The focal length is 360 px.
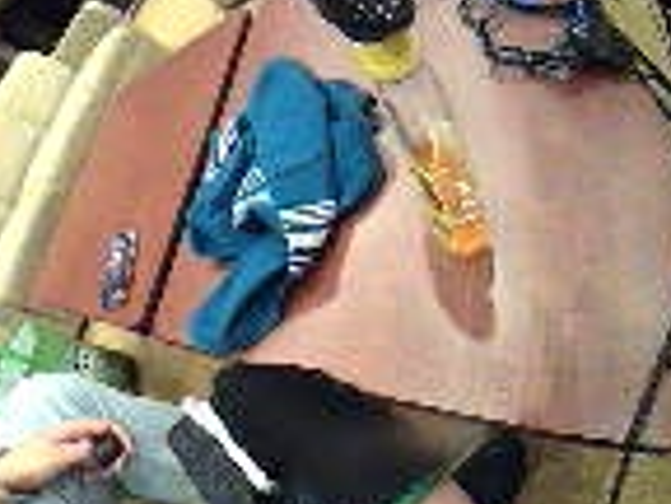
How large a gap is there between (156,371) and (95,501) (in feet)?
2.248

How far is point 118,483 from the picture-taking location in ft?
1.305

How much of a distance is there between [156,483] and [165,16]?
3.008 metres

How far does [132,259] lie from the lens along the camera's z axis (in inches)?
22.23

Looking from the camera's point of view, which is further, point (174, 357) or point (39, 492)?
point (174, 357)

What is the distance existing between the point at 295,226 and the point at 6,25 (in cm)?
383.9

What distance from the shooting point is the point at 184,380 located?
0.934 meters

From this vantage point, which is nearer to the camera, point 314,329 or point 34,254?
point 314,329

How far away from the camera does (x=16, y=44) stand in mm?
2167

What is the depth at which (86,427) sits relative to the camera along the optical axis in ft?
1.094

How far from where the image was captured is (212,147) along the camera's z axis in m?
0.560

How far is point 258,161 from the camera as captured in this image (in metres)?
0.441

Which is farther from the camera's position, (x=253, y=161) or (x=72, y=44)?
(x=72, y=44)

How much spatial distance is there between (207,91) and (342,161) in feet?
1.373

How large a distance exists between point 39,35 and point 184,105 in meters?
3.340

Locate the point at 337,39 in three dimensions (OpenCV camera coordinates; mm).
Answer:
(29, -329, 548)

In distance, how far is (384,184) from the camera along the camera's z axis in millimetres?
415

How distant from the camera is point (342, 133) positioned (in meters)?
0.414

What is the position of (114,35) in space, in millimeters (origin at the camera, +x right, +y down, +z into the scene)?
(-1029, -1212, 1501)

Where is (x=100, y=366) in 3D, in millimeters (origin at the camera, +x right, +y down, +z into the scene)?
(-651, 338, 848)

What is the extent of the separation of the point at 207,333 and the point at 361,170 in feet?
0.826

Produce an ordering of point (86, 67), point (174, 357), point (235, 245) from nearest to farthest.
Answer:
point (235, 245) → point (174, 357) → point (86, 67)

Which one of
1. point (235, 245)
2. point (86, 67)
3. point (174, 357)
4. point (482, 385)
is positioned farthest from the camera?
point (86, 67)
